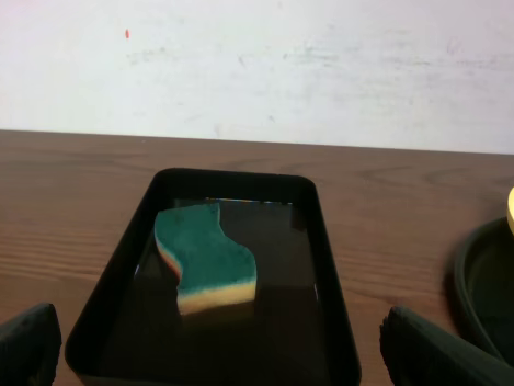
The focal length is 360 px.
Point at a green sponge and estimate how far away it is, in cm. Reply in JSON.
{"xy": [213, 263], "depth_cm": 31.0}
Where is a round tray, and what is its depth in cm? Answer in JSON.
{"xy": [505, 285], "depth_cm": 33.0}
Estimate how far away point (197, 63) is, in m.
0.555
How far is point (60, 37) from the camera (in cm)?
55.1
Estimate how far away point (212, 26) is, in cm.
52.6
